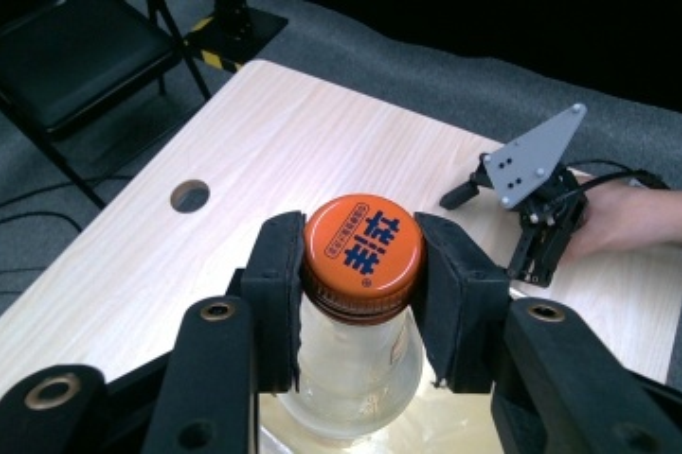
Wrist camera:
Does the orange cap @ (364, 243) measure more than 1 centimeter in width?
yes
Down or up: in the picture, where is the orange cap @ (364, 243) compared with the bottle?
up
